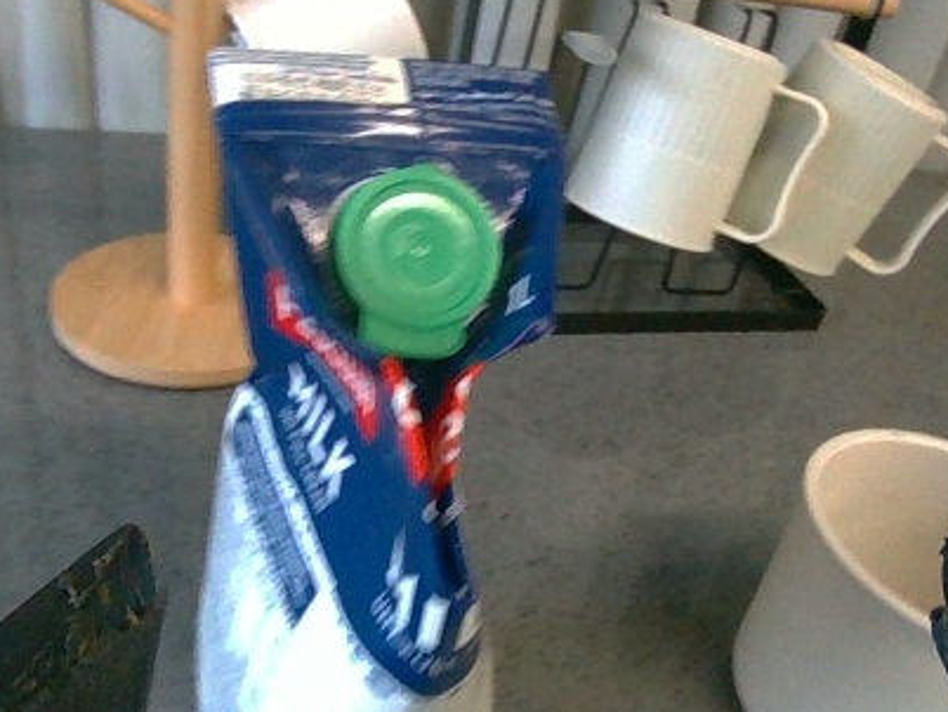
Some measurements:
Question: For a straight-on approach to the milk at (x=369, y=562), what lateral and vertical repositioning does the gripper need first?
(1) left by 2.4 centimetres; up by 5.5 centimetres
(2) right by 2.4 centimetres; down by 5.5 centimetres
(3) right by 2.4 centimetres; up by 5.5 centimetres
(4) left by 2.4 centimetres; down by 5.5 centimetres
Answer: 4

Question: What's the along-axis gap between the gripper tips and the milk at (x=369, y=562)?
(1) 15.7 centimetres
(2) 9.3 centimetres
(3) 5.5 centimetres
(4) 26.6 centimetres
Answer: 3

